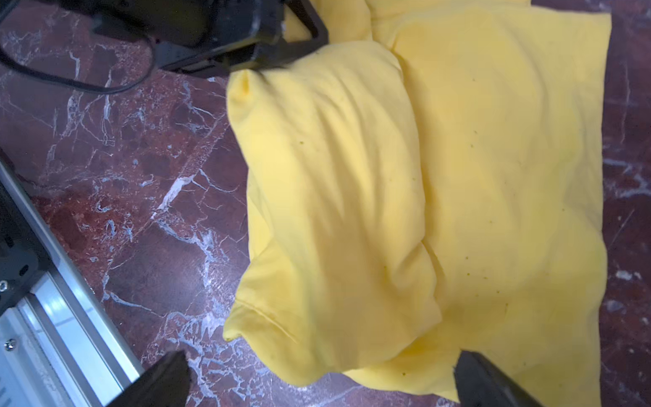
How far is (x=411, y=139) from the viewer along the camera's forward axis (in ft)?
0.598

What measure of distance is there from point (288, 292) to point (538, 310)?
16.0cm

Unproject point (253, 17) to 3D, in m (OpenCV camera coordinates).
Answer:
(-0.032, -0.076, 0.123)

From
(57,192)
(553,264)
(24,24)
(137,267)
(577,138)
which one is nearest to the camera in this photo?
(553,264)

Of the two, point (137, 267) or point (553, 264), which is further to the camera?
point (137, 267)

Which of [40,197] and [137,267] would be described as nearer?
[137,267]

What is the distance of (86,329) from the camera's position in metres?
0.253

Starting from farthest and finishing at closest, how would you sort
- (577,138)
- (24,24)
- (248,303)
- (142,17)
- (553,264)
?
(24,24) > (577,138) > (553,264) > (248,303) > (142,17)

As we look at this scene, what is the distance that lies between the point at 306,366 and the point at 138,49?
0.341m

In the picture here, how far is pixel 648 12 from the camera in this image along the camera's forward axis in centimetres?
23.4

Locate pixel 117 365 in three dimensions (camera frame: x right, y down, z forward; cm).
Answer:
(-17.9, 13.0, 24.3)

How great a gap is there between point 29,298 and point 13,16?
32.5 centimetres

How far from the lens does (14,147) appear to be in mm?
304

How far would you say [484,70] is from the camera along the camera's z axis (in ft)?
0.720

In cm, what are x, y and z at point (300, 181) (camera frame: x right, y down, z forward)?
(-1.3, -1.1, 14.7)

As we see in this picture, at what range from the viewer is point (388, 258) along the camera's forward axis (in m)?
0.172

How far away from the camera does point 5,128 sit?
310mm

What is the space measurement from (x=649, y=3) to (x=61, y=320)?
22.48 inches

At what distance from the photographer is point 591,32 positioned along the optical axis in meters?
0.220

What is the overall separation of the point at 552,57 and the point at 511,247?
14.6 centimetres

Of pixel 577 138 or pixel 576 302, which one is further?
pixel 577 138

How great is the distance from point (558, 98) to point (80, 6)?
0.956 ft

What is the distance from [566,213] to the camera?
19.1 cm
